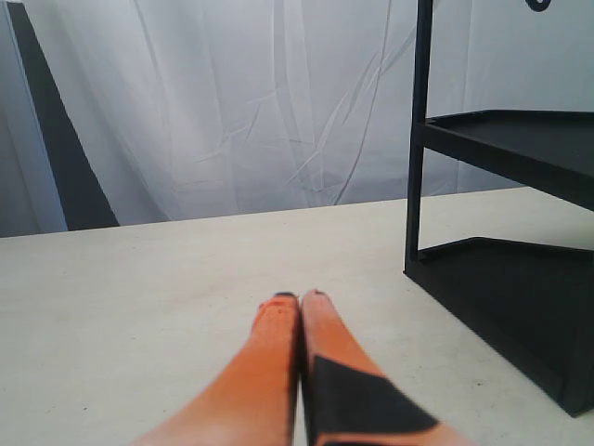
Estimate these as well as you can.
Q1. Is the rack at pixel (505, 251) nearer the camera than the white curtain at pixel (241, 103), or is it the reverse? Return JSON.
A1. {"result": "rack"}

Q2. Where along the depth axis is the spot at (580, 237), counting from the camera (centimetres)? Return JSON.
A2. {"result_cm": 59.9}

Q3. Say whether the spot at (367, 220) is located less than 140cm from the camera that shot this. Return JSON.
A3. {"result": true}

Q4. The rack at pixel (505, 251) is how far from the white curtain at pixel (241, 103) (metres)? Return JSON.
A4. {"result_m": 0.455}

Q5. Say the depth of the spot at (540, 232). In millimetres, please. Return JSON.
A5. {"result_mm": 617}

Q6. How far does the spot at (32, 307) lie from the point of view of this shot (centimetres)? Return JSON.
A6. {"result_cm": 51.4}

